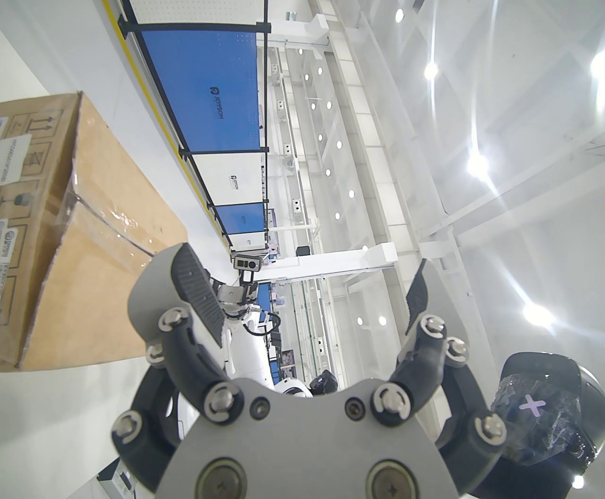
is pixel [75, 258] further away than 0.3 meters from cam no
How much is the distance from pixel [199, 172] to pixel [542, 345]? 5.73 meters
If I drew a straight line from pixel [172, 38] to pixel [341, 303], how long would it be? 6.86 meters
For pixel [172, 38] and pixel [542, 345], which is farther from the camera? pixel [542, 345]
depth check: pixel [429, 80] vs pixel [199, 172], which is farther pixel [429, 80]
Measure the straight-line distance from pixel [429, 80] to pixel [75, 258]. 6.22 meters
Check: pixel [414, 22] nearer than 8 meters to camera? yes
